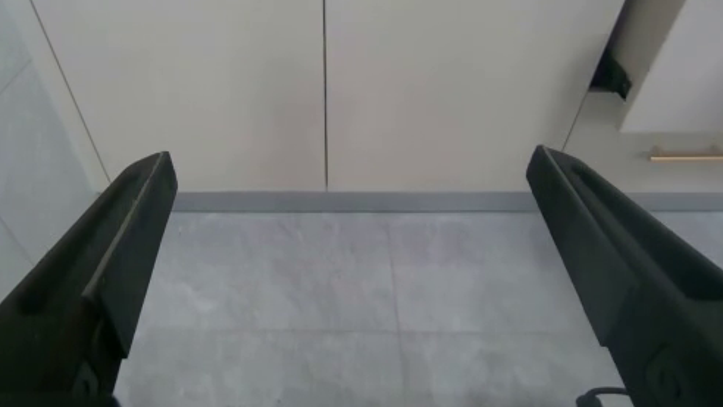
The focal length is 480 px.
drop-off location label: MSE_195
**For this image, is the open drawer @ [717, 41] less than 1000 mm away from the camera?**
yep

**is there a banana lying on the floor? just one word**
no

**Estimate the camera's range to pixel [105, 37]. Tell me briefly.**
The depth is 638 mm.

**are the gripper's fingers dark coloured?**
yes, they're black

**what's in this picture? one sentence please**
two black gripper fingers are held over a grey tiled floor in front of pale cabinets, with a gold-coloured handle off to the right.

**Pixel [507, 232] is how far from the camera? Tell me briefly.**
Close to 1007 mm.

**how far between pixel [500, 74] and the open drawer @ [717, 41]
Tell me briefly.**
About 259 mm, straight-line.

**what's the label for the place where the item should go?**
the drop-off label is MSE_195.

